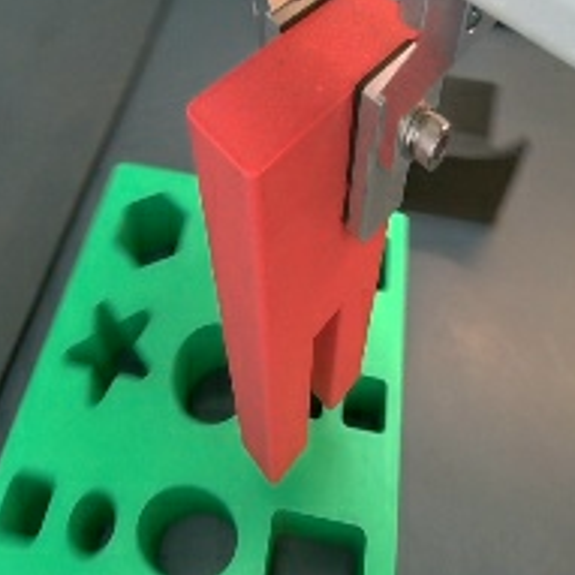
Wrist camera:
> Does the camera see the spot at pixel (139,302) at a greater distance than the green board at (109,456)?
Yes.
> The spot at pixel (272,155) nearer to the lens than the spot at pixel (332,185)?
Yes.
> What is the range offset of the spot at pixel (471,305) behind the spot at pixel (287,248)? Roughly is fine.
Just about 248mm.
> What is the depth value of the spot at pixel (10,447)? Roughly is fine.
Looks like 279mm.
> What distance separates the spot at pixel (94,519) from the camera? Roughly is fine.
I'd estimate 287mm.
> Determine the distance from the spot at pixel (272,155) to the green board at (109,456). Roughly is fine.
Estimated: 221mm.
